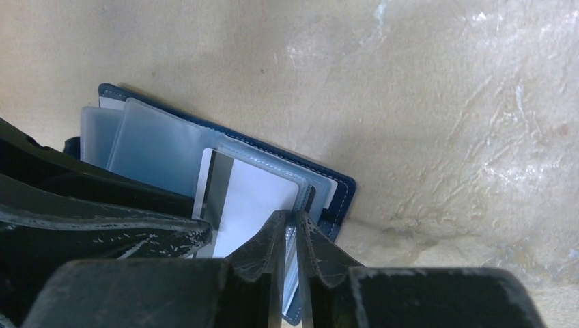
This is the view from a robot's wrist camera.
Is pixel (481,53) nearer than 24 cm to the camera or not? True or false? true
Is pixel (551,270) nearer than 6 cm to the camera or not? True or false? false
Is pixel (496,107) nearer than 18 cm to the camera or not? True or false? true
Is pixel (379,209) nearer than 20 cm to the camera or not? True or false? true
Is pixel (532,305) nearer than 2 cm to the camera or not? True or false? false
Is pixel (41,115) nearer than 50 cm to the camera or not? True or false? true
